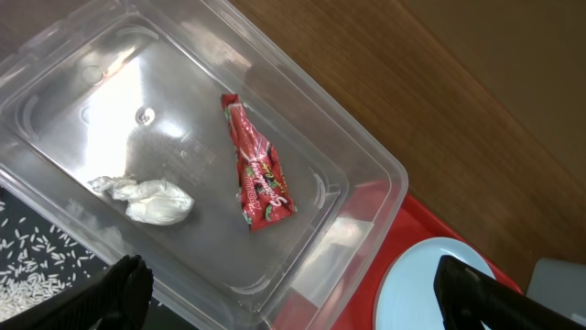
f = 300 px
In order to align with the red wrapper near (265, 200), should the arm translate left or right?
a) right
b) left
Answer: b
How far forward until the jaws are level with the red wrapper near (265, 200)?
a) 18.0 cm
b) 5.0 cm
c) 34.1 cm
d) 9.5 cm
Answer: a
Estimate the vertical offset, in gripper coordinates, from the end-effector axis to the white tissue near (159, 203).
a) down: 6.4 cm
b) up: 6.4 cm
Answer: a
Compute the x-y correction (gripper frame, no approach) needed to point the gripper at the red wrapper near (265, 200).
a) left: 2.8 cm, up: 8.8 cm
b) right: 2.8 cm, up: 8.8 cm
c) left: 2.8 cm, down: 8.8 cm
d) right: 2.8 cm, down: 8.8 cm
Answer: c
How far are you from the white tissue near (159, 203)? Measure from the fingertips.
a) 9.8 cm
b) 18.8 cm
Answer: b
